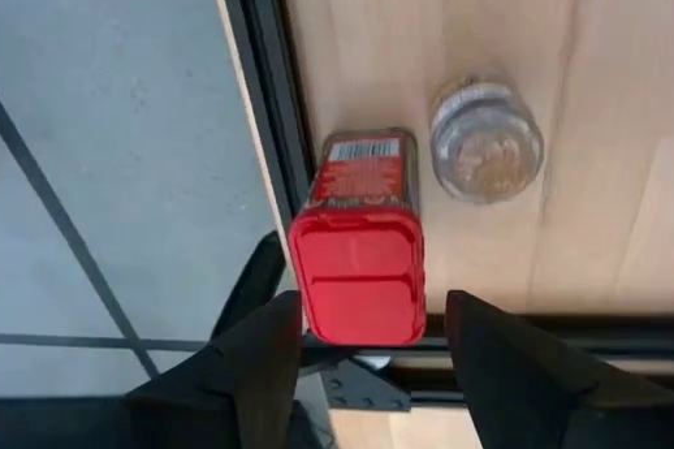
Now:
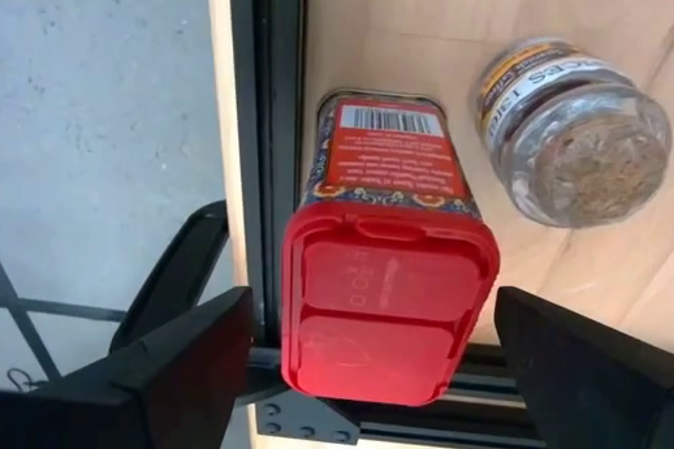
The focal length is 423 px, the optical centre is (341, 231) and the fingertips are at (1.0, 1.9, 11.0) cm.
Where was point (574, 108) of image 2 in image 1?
[465, 123]
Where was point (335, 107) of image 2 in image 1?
[330, 146]
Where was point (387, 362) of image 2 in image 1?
[371, 309]
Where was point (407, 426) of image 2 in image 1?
[449, 391]
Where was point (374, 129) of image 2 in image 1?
[350, 158]
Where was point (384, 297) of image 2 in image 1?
[355, 264]
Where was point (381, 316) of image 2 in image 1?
[358, 277]
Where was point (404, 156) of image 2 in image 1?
[365, 174]
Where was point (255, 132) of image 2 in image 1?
[281, 176]
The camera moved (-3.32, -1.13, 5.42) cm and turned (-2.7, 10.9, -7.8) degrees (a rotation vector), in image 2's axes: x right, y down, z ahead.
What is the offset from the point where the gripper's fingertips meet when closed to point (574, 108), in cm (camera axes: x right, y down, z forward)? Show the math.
Same point in image 1: (465, 123)
Lens distortion: small
Without the rotation = (465, 123) rotated by (2.7, -10.9, 7.8) degrees = (397, 118)
Parallax in x = 397 − 574 = -177 px
Pixels from centre = 397 − 341 = 56 px
Depth = (focal length × move right − pixels from centre × move ahead) ÷ parallax = (423 × (-3.32) − 56 × 5.42) ÷ (-177) = (-1404.36 − 303.52) ÷ (-177) = -1707.88 ÷ (-177) = 9.6 cm
Right of the camera = (x − centre x) × depth ÷ focal length = (574 − 341) × 9.6 ÷ 423 = 5.3 cm
Down from the camera = (y − centre y) × depth ÷ focal length = (108 − 231) × 9.6 ÷ 423 = -2.8 cm
From the fingertips = (right, down, depth) − fingertips = (5.3, -2.8, 9.6) − (1.0, 1.9, 11.0) = (4.3, -4.7, -1.4) cm
Between the fingers? no
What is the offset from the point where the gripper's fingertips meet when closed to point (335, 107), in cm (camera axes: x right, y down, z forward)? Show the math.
Same point in image 1: (330, 146)
Lens distortion: small
Without the rotation = (330, 146) rotated by (2.7, -10.9, 7.8) degrees = (261, 117)
Parallax in x = 261 − 335 = -74 px
Pixels from centre = 261 − 341 = -80 px
Depth = (focal length × move right − pixels from centre × move ahead) ÷ parallax = (423 × (-3.32) − (-80) × 5.42) ÷ (-74) = (-1404.36 − (-433.6)) ÷ (-74) = -970.76 ÷ (-74) = 13.1 cm
Right of the camera = (x − centre x) × depth ÷ focal length = (335 − 341) × 13.1 ÷ 423 = -0.2 cm
Down from the camera = (y − centre y) × depth ÷ focal length = (107 − 231) × 13.1 ÷ 423 = -3.8 cm
From the fingertips = (right, down, depth) − fingertips = (-0.2, -3.8, 13.1) − (1.0, 1.9, 11.0) = (-1.2, -5.7, 2.1) cm
Between the fingers? no
